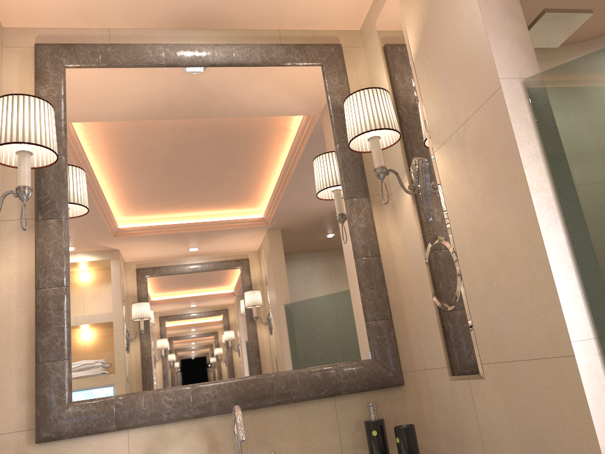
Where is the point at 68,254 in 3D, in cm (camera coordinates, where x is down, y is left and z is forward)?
(9, 74, 165)

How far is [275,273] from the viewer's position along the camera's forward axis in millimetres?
1766

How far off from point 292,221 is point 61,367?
853mm

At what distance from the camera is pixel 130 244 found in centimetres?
170

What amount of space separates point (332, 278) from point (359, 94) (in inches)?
24.4

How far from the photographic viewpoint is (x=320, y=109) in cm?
199

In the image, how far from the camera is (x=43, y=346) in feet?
5.07

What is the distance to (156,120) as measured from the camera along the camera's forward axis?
184cm

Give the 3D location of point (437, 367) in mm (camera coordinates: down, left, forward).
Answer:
(459, -442, 1713)

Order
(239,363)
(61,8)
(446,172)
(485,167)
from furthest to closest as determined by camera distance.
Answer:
1. (61,8)
2. (239,363)
3. (446,172)
4. (485,167)

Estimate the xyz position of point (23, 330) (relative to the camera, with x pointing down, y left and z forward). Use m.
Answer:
(0.31, 0.84, 1.58)

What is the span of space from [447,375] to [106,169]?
1.30m

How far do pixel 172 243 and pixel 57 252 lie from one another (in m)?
0.35

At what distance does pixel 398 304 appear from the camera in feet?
6.04

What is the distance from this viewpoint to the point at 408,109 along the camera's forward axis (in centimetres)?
176

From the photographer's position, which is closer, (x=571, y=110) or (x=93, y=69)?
(x=93, y=69)

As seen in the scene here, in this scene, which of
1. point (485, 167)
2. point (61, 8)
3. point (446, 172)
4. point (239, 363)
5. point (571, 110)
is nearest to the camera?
point (485, 167)

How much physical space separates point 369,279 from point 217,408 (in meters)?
0.65

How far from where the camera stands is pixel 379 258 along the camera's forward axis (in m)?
1.84

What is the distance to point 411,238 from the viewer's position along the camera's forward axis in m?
1.83

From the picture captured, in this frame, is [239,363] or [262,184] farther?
[262,184]

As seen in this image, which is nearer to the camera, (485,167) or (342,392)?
(485,167)

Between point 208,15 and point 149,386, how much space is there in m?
1.32
